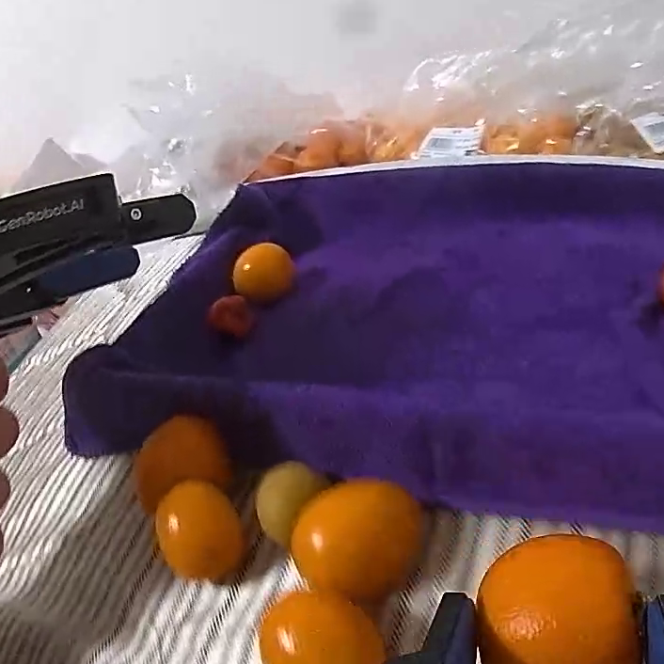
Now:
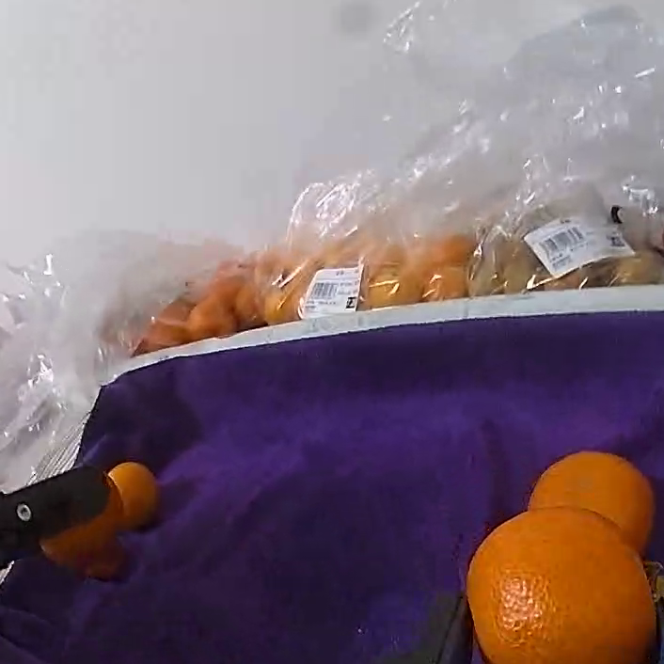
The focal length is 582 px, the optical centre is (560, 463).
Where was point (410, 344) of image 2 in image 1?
[544, 179]
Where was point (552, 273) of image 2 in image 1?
[654, 149]
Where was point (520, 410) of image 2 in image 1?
[637, 234]
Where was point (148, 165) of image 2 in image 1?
[257, 28]
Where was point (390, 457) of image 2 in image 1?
[528, 256]
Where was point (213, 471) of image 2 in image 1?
[346, 264]
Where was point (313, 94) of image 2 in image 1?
out of view
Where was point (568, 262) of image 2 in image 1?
out of view
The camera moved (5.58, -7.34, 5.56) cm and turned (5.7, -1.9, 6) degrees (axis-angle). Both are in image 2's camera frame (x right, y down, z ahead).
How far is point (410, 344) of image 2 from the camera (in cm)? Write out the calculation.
In image 1: (544, 179)
Lens distortion: too large to triangulate
Depth ≈ 26.1 cm
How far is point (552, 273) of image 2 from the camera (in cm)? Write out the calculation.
In image 1: (654, 149)
Lens distortion: too large to triangulate
Depth ≈ 28.9 cm
